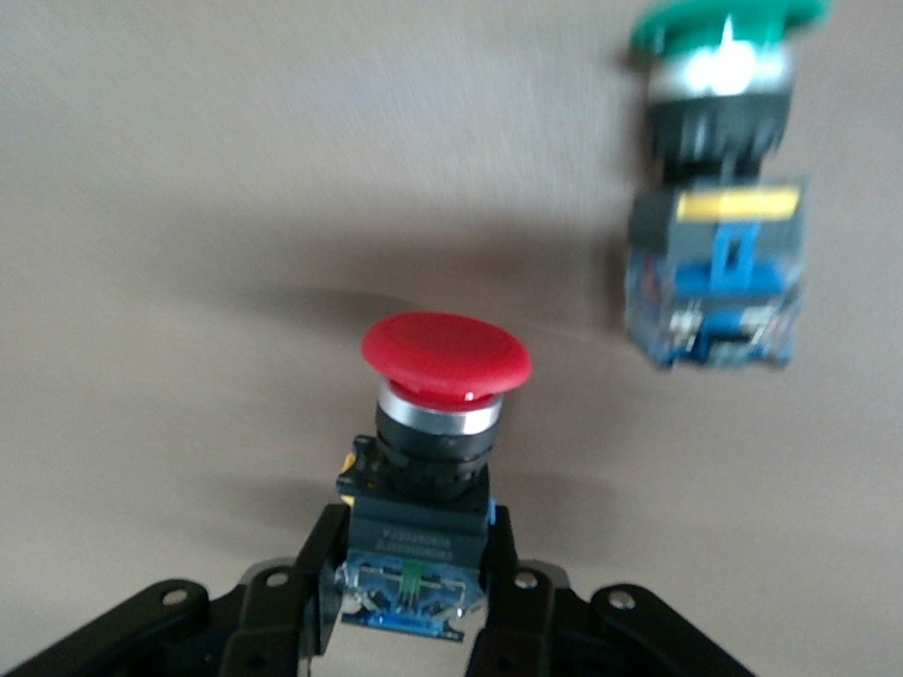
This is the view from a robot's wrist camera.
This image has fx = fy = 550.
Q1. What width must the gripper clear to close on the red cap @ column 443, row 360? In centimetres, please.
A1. It measures about 3.7 cm.

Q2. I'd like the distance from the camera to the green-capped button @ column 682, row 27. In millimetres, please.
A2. Around 112 mm.

